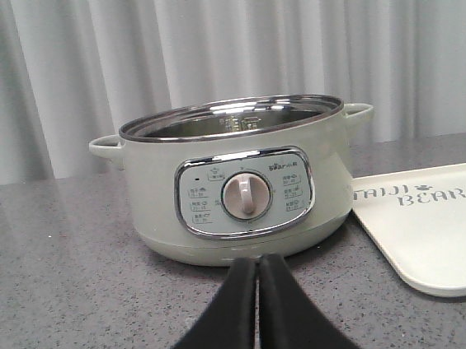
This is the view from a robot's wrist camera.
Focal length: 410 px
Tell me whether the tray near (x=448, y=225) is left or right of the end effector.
Right
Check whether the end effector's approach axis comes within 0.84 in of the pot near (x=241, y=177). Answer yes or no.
No
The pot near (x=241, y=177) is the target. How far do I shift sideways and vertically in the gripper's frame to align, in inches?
Left 0.3 in, down 1.8 in
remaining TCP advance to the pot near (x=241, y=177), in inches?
Approx. 8.0 in
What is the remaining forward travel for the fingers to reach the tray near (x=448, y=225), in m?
Approx. 0.256 m
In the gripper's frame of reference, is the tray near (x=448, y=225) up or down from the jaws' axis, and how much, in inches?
Down 4.6 in
